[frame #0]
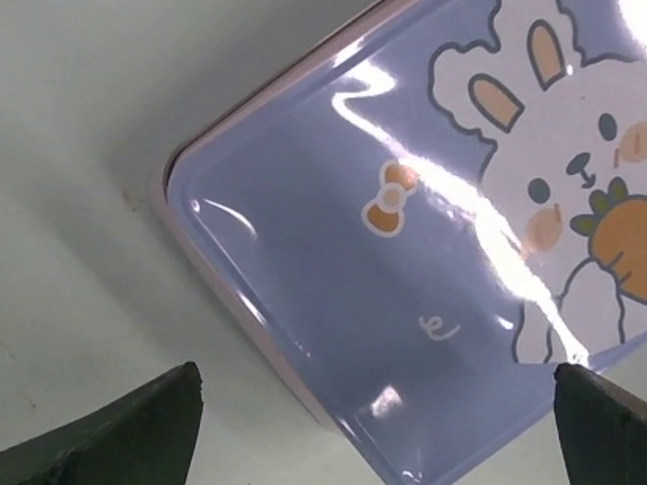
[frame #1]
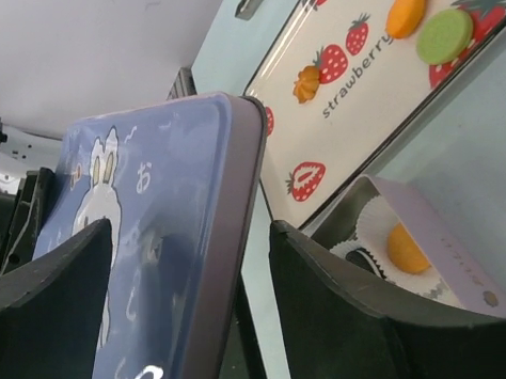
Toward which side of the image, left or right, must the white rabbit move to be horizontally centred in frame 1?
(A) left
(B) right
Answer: B
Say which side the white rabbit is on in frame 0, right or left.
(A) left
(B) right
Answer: B
